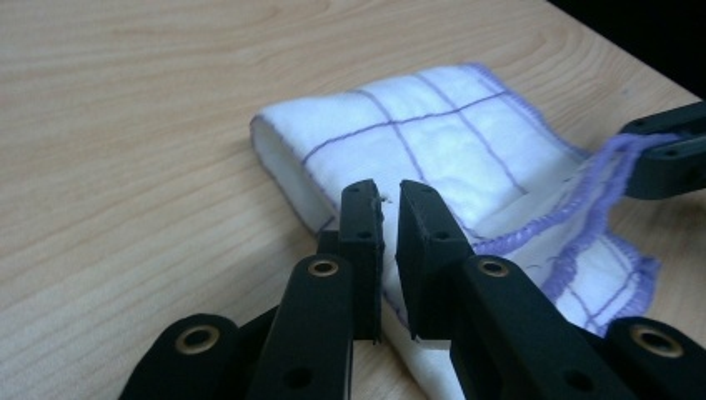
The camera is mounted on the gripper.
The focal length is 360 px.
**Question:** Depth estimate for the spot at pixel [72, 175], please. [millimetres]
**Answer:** 127 mm

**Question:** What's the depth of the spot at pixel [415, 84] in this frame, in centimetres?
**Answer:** 16.9 cm

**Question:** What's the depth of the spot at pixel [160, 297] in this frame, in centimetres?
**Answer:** 11.1 cm

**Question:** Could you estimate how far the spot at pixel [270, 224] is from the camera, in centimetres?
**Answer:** 13.6 cm

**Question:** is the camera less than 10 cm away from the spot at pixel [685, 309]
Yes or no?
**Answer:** no

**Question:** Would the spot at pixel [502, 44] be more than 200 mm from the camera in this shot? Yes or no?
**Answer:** yes

